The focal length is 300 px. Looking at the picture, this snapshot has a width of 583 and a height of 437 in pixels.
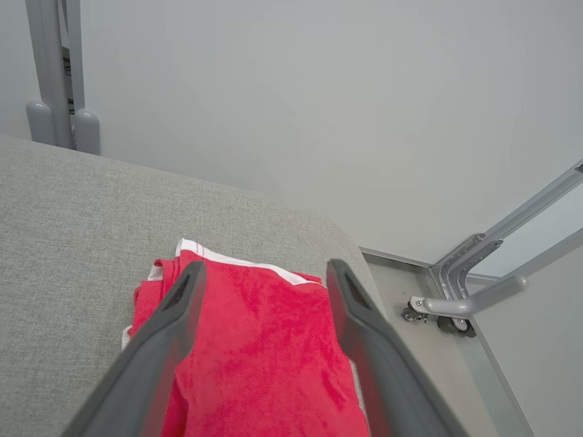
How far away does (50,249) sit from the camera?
0.194 m

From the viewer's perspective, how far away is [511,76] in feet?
1.821

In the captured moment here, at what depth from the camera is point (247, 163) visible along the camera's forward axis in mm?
617

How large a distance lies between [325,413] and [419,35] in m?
0.534

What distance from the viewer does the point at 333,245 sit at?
36.0cm

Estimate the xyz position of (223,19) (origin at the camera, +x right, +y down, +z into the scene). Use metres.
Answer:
(-0.098, -0.284, 0.437)

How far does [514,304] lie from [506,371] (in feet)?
0.534

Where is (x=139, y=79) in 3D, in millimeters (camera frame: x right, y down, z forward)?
(-245, -225, 475)

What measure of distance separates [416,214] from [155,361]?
798mm

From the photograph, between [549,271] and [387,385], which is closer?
[387,385]

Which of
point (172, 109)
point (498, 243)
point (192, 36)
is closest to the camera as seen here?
point (192, 36)

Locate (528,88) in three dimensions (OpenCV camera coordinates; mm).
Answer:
(417, -229, 575)

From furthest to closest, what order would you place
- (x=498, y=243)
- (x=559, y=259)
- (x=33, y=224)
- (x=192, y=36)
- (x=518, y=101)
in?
1. (x=498, y=243)
2. (x=559, y=259)
3. (x=518, y=101)
4. (x=192, y=36)
5. (x=33, y=224)

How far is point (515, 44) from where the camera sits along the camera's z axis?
20.34 inches

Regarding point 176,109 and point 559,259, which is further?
point 559,259

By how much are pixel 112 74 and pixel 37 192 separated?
1.066 feet

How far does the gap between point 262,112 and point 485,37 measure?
366mm

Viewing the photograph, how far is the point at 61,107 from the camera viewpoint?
18.86 inches

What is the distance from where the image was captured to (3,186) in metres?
0.215

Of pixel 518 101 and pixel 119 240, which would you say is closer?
pixel 119 240

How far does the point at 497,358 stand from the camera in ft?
2.520

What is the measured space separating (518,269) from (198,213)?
2.723 feet

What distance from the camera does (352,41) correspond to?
0.483m
